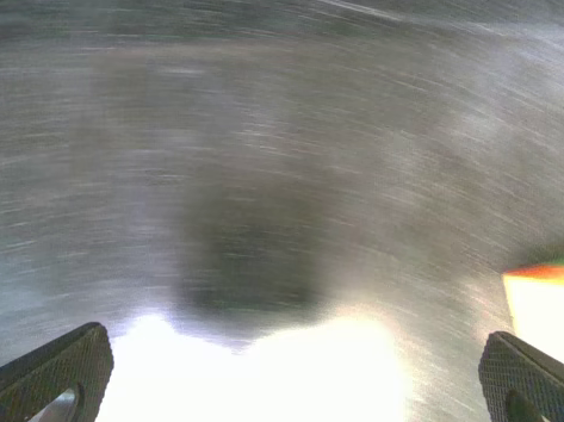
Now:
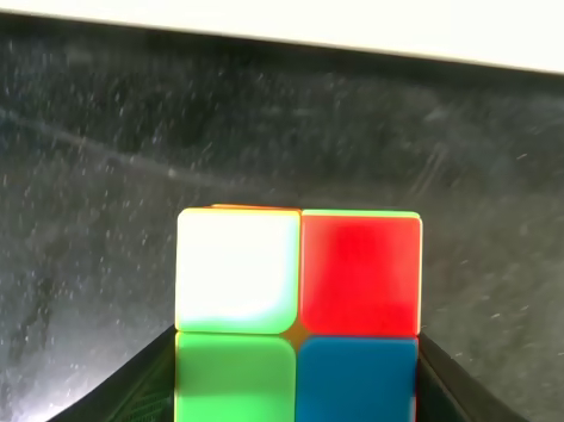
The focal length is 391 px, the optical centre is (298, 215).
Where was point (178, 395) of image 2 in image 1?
moved
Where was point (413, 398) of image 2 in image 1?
on the gripper
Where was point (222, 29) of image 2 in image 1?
out of view
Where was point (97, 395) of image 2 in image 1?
on the gripper
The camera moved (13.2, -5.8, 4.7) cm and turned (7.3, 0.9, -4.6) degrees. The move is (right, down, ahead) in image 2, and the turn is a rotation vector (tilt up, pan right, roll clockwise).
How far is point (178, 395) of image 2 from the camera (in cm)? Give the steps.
Same point in image 1: it moved, so can't triangulate
Depth by eye ≈ 8.4 cm
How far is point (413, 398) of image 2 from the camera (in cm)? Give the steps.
Same point in image 1: it moves with the camera, so can't triangulate
Depth by eye ≈ 8.0 cm
